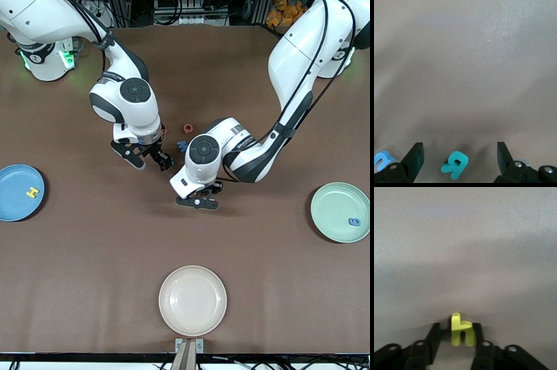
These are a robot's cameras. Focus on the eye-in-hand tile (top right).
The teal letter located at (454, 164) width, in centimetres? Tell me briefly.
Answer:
Maybe 2.5 cm.
